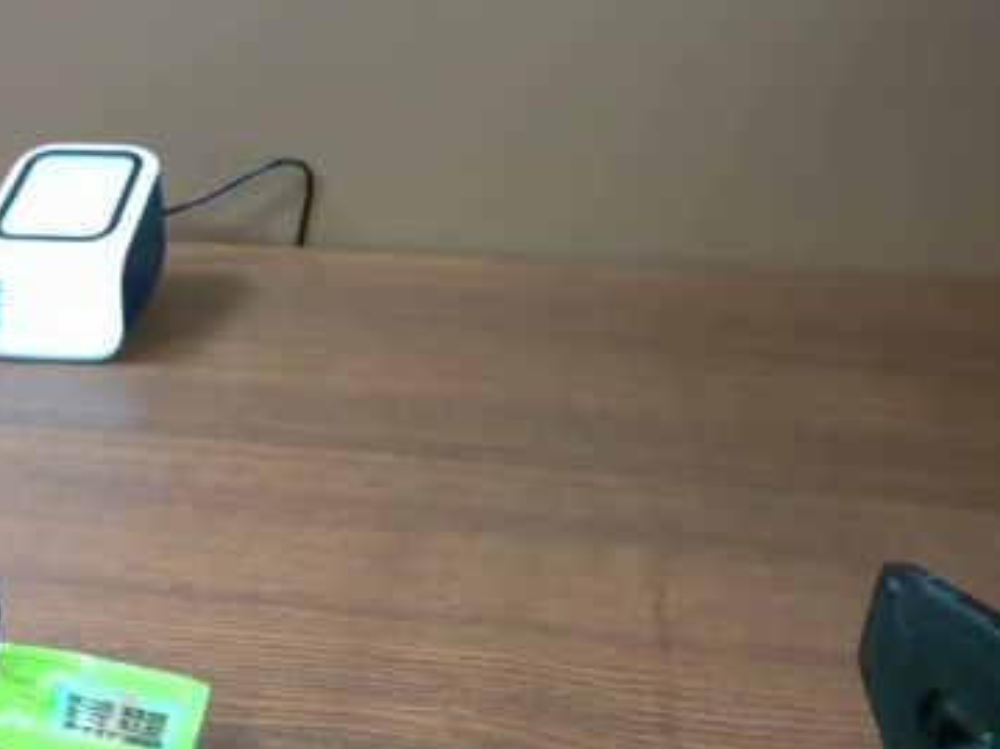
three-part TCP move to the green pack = 10 centimetres left, 16 centimetres down, 12 centimetres forward.
